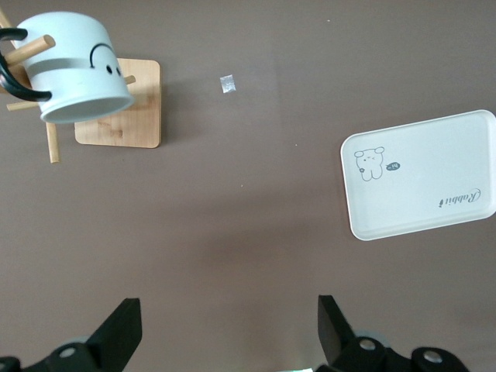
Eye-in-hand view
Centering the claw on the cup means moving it 6.2 inches left and 6.2 inches up.
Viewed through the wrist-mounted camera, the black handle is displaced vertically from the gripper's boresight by 5.7 inches up.
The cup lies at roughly 11.2 inches from the camera.
